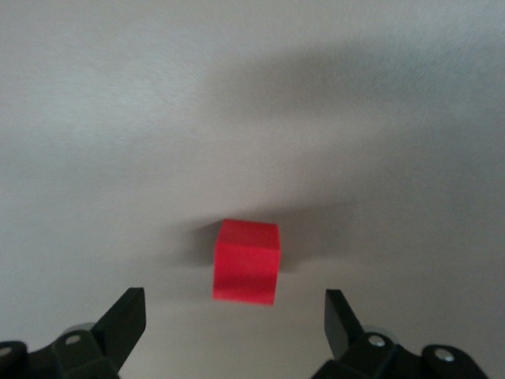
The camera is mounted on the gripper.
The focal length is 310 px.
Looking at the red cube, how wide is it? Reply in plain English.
I'd put it at 1.3 inches.
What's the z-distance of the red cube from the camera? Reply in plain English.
Roughly 6.2 inches from the viewpoint.
